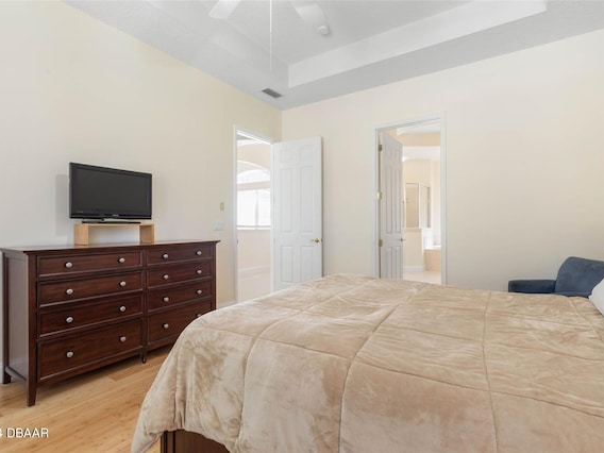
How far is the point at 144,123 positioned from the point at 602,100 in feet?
14.2

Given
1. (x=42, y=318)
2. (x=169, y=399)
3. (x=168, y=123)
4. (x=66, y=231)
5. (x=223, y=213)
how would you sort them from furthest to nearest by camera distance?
(x=223, y=213) > (x=168, y=123) > (x=66, y=231) > (x=42, y=318) > (x=169, y=399)

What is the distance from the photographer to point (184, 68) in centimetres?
345

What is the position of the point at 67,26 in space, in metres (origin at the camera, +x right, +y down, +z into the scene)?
(-1.91, -1.63, 2.55)

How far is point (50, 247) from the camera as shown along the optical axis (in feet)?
7.03

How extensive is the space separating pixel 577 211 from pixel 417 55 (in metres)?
2.19

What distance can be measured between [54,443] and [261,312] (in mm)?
1306

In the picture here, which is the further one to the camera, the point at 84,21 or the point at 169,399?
the point at 84,21

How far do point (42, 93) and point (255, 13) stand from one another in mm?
1980

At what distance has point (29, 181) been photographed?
2.35 m

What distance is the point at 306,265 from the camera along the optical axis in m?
4.34

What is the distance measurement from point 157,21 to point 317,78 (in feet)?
5.89

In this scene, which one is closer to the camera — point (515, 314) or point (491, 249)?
point (515, 314)

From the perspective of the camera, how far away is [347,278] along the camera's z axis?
2.32 m

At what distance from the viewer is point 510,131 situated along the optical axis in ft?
10.5

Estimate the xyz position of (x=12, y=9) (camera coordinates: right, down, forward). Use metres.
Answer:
(-2.10, -1.57, 2.26)

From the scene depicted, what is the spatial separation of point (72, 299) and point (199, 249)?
3.51 feet

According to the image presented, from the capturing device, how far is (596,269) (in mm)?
2351

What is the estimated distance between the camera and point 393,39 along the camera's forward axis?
10.8 feet

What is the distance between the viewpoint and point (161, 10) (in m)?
2.65

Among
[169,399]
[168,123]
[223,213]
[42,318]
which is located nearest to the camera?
[169,399]

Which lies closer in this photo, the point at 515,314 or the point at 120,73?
the point at 515,314

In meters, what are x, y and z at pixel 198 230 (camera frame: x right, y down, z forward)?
(-1.20, 0.04, 3.60)
